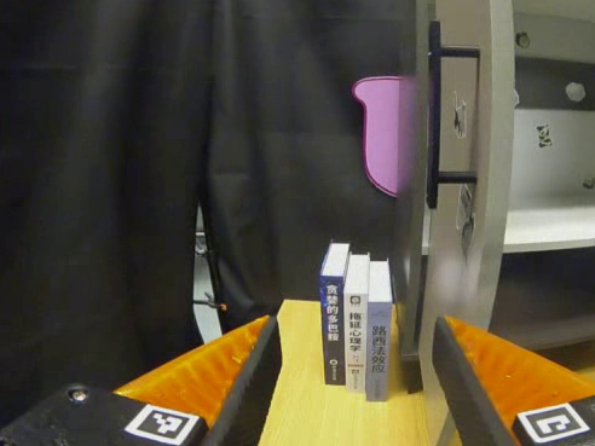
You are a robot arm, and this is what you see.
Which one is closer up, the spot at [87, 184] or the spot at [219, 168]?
The spot at [87, 184]
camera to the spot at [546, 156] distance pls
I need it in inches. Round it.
26 in
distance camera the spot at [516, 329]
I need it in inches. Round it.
23 in
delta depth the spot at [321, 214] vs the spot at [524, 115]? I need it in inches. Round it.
9 in
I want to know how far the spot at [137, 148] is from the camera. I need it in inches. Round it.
23 in
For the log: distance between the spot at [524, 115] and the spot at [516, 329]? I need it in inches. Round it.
18 in
